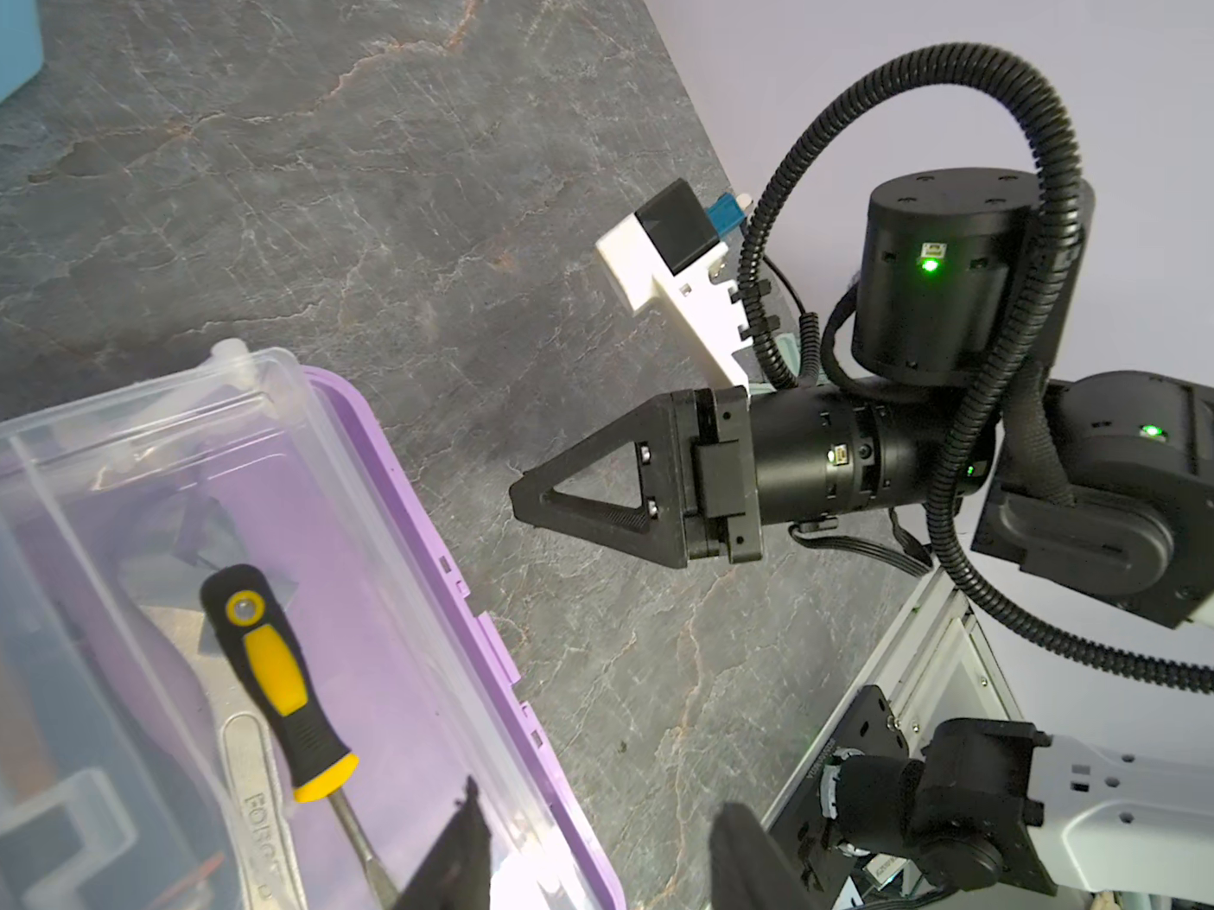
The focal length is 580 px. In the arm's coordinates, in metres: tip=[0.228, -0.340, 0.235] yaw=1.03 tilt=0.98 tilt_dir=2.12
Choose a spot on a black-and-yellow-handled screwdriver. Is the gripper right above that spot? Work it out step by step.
Black-and-yellow-handled screwdriver: pixel (240, 607)
Where the gripper would land: (314, 776)
Error right in the picture ≈ -0.049 m
Error up in the picture ≈ 0.049 m
Picture right, in the arm's axes = (cos(yaw), sin(yaw)) = (cos(1.03), sin(1.03)) = (0.515, 0.857)
Picture up, in the arm's axes = (-sin(yaw), cos(yaw)) = (-0.857, 0.515)
Move = error right × picture right + error up × picture up = -0.049 × (0.515, 0.857) + 0.049 × (-0.857, 0.515) = (-0.067, -0.017) m
Goal = tip + move = (0.228, -0.340) + (-0.067, -0.017) = (0.161, -0.357) m
Length of the move = √((-0.067)² + (-0.017)²) = 0.069 m
Lined up (within 0.02 m)? 0.069 ≥ 0.02, so no
